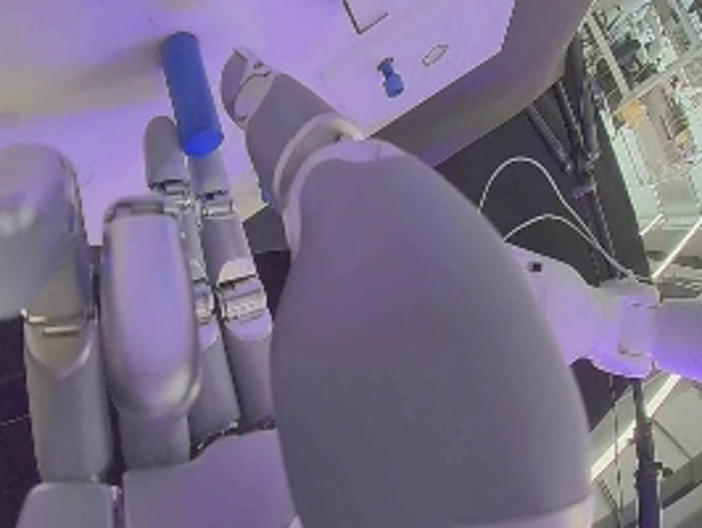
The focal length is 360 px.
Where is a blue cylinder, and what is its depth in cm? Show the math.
Position in the image: (180, 56)
Endpoints: (174, 36), (206, 153)
Apparent size = √((206 − 174)² + (153 − 36)²) = 121 px
Physical size ≈ 4.2 cm
Depth = focal length × physical size ÷ apparent size = 360 × 4.2 ÷ 121 = 12.5 cm
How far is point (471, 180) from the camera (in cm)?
71.4
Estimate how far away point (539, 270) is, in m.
0.323
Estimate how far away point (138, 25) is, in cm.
12.5
